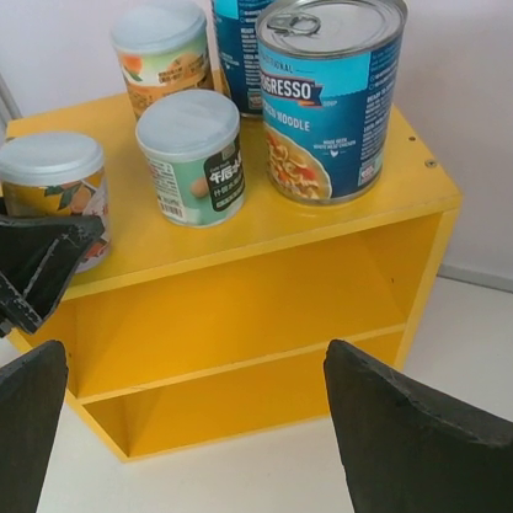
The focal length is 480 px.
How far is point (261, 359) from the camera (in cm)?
46.3
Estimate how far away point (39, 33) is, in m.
0.71
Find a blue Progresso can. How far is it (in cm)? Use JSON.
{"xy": [234, 17], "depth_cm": 35.0}
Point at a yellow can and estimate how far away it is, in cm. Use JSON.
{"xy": [51, 172], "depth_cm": 28.3}
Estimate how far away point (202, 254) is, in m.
0.34
